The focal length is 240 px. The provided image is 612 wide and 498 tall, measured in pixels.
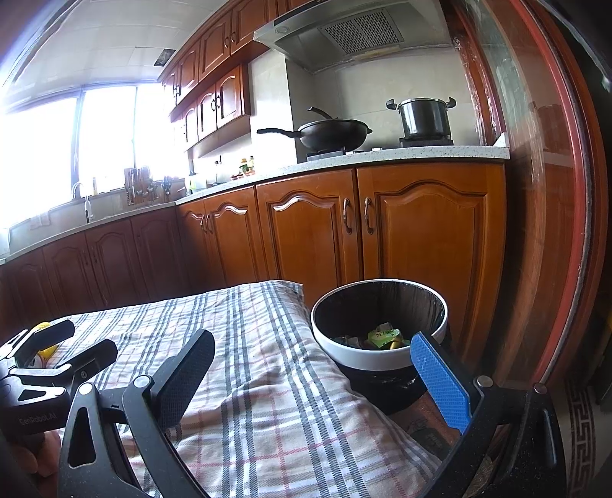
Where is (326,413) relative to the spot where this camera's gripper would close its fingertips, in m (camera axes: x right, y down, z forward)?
(0.013, 0.098, 0.051)

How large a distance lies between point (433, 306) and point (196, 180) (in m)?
1.641

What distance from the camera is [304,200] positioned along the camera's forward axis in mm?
802

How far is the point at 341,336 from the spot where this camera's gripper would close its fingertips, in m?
0.285

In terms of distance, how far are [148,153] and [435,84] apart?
7.702 feet

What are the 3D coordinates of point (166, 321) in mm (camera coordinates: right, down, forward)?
(-282, 115, 390)

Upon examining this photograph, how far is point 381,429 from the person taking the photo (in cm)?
16.0

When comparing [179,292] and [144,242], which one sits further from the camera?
[179,292]

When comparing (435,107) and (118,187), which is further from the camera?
(118,187)

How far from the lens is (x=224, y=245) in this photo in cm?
117.9

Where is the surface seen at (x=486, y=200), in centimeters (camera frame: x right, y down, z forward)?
(45.5, -16.1, 46.9)

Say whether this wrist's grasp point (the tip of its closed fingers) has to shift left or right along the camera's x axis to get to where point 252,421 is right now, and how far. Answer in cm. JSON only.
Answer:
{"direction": "left", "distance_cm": 5.5}

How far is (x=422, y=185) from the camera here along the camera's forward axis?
1.857ft

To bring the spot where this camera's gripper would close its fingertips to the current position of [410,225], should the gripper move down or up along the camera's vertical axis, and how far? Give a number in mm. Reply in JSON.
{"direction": "up", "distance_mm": 143}

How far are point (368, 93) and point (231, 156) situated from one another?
3.909 feet

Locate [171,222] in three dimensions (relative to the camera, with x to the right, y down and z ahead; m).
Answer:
(-0.961, -0.279, 1.406)

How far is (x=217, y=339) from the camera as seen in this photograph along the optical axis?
330 mm

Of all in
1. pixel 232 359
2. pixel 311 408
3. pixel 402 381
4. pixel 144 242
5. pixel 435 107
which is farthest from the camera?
pixel 144 242

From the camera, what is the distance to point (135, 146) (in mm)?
1560

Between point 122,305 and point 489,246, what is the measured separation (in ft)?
6.062

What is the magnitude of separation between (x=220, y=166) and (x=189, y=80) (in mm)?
846

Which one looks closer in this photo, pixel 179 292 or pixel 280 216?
pixel 280 216

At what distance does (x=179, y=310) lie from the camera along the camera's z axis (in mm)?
428

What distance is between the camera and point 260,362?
27.4 centimetres

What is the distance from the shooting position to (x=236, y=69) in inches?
43.20

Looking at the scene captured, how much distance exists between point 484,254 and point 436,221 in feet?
0.545

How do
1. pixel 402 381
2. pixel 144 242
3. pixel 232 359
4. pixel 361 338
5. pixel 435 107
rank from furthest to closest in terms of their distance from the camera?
1. pixel 144 242
2. pixel 435 107
3. pixel 361 338
4. pixel 232 359
5. pixel 402 381
